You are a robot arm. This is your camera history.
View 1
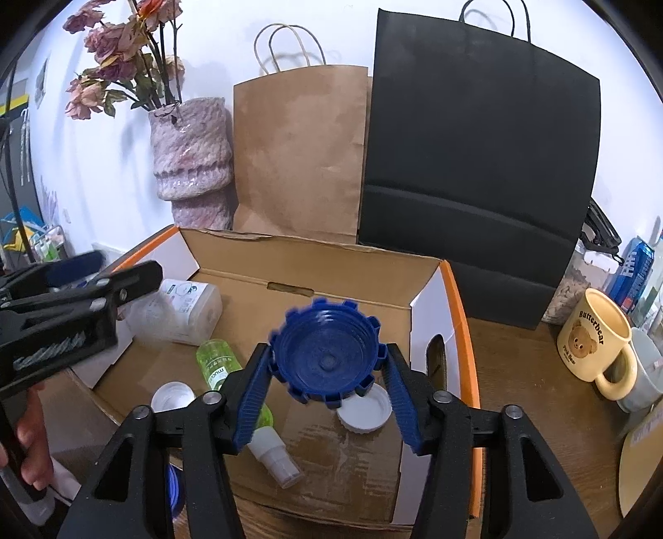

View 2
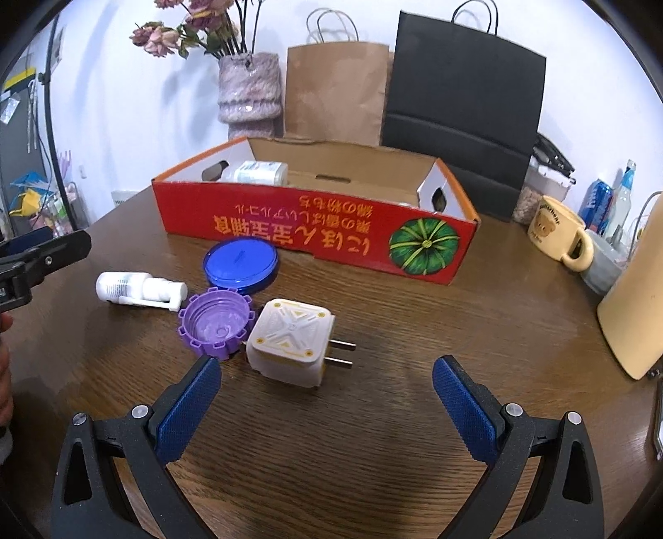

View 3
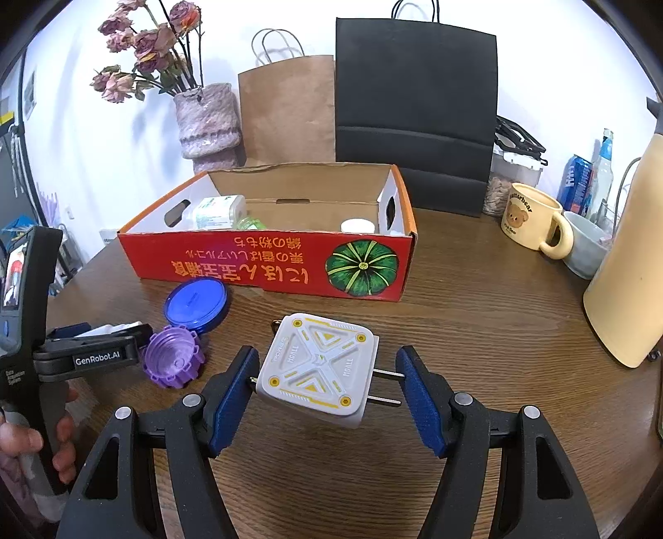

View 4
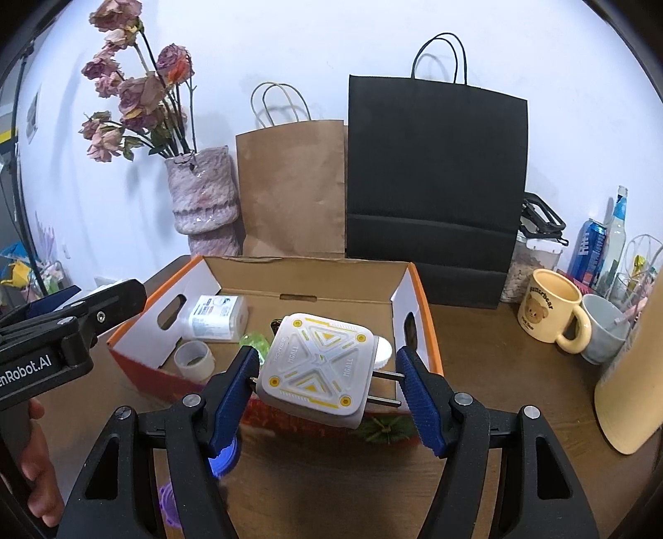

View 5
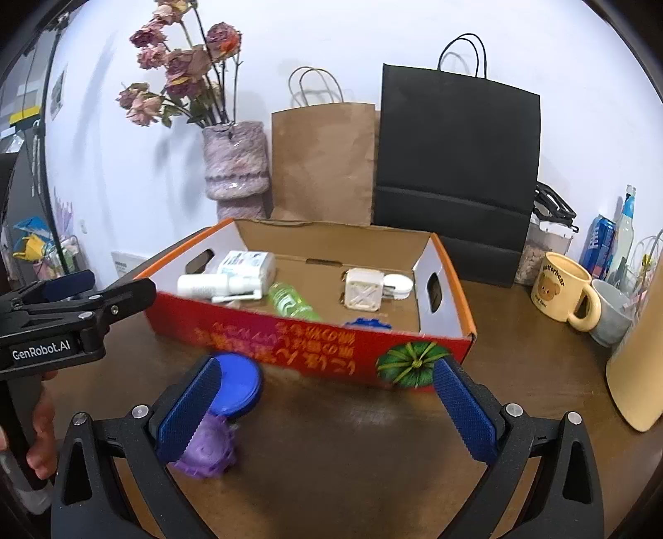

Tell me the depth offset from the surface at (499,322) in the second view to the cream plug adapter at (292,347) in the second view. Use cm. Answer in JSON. {"estimate_cm": -6.0}
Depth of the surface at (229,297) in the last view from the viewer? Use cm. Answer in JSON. {"estimate_cm": 26.5}
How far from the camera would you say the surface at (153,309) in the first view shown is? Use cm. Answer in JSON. {"estimate_cm": 19.8}
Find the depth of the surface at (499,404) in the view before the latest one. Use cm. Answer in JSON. {"estimate_cm": 20.2}
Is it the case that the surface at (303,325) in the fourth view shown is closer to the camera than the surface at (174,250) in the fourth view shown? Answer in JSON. {"estimate": true}
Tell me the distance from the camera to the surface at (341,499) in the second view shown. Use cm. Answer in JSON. {"estimate_cm": 9.4}
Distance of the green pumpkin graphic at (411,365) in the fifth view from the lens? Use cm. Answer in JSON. {"estimate_cm": 17.8}
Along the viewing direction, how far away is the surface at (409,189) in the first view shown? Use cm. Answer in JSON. {"estimate_cm": 22.6}
